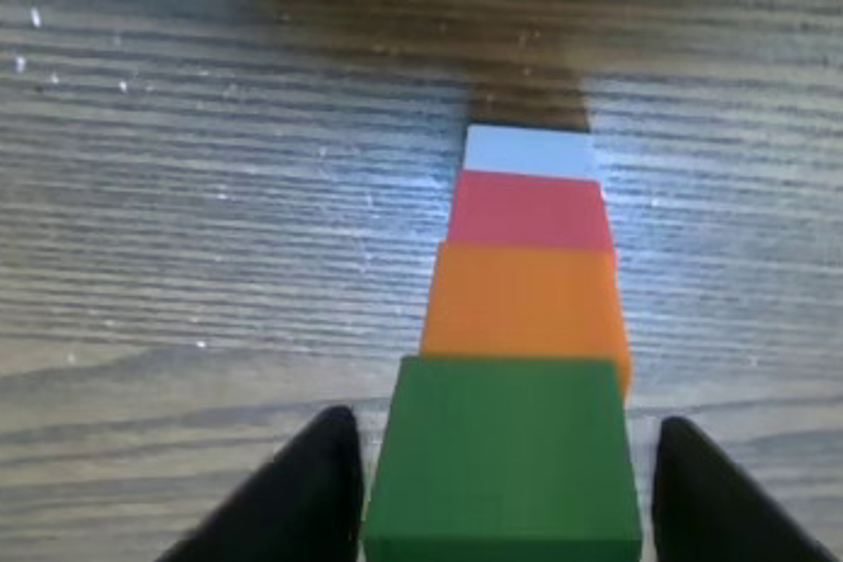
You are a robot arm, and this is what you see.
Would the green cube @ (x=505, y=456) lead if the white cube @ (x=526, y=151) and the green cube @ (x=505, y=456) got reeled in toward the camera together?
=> Yes.
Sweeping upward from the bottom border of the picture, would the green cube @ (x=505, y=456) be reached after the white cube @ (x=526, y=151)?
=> No.
